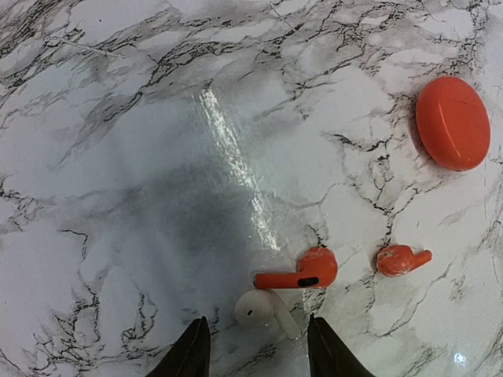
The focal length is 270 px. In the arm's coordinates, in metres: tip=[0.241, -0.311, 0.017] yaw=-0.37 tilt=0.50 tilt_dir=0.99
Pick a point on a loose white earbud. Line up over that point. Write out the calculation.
Loose white earbud: at (263, 310)
Where the gripper would land: (257, 325)
Offset right in the image ~ 0.002 m
Offset up in the image ~ 0.007 m
Image right, in the arm's axes = (cos(yaw), sin(yaw)) = (cos(-0.37), sin(-0.37)) = (0.932, -0.362)
Image up, in the arm's axes = (-sin(yaw), cos(yaw)) = (0.362, 0.932)
Move = offset right * image right + offset up * image up = 0.002 * (0.932, -0.362) + 0.007 * (0.362, 0.932) = (0.004, 0.006) m
Goal = tip + move = (0.241, -0.311) + (0.004, 0.006) = (0.245, -0.305) m
Distance to move = sqrt(0.004**2 + 0.006**2) = 0.007 m
Lined up already (within 0.02 m)? 0.007 < 0.02, so yes
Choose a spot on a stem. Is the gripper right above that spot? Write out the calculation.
Stem: at (302, 272)
Where the gripper would land: (257, 325)
Offset right in the image ~ 0.017 m
Offset up in the image ~ 0.024 m
Image right, in the arm's axes = (cos(yaw), sin(yaw)) = (cos(-0.37), sin(-0.37)) = (0.932, -0.362)
Image up, in the arm's axes = (-sin(yaw), cos(yaw)) = (0.362, 0.932)
Move = offset right * image right + offset up * image up = 0.017 * (0.932, -0.362) + 0.024 * (0.362, 0.932) = (0.025, 0.016) m
Goal = tip + move = (0.241, -0.311) + (0.025, 0.016) = (0.266, -0.295) m
Distance to move = sqrt(0.025**2 + 0.016**2) = 0.030 m
Lined up (within 0.02 m)? 0.030 >= 0.02, so no
